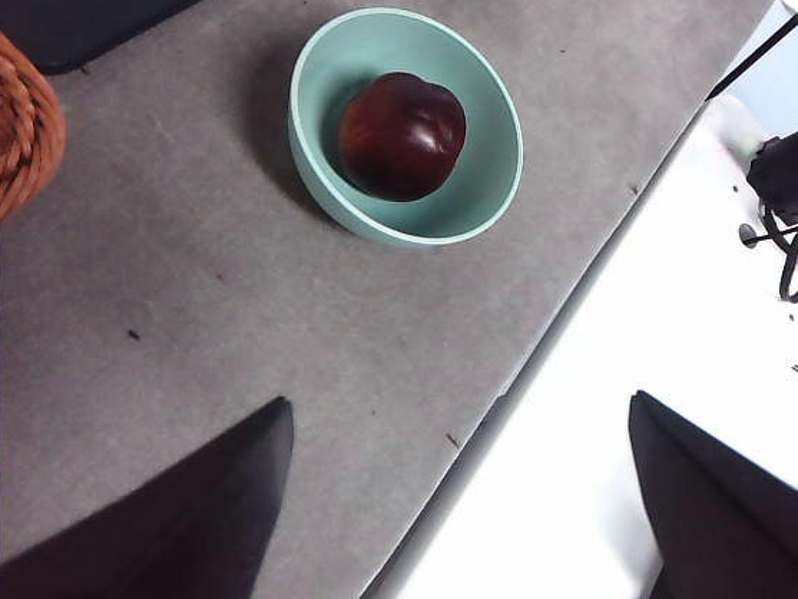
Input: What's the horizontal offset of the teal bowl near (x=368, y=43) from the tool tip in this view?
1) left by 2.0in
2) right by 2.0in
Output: 1
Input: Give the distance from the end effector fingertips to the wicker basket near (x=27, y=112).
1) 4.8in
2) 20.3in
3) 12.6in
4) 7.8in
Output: 4
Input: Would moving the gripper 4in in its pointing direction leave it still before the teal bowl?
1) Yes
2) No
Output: 1
